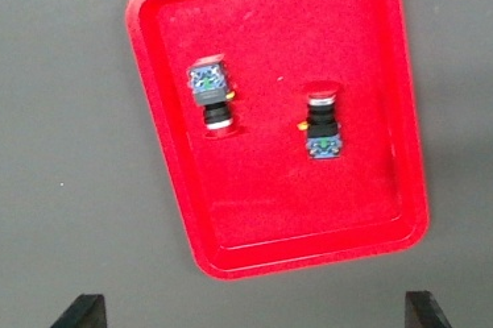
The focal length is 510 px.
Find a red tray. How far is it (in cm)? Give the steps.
Position in the image: (295, 19)
Opposite edges: (159, 138), (411, 87)
Span in the image = sqrt((411 - 159)**2 + (138 - 87)**2) = 257 px
Actual span ~ 26.7 cm
Distance = focal length * actual span / span in the image = 510 * 26.7 / 257 = 53.0 cm
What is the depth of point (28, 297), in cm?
62.3
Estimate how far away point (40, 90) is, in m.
0.55
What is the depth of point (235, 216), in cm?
59.0
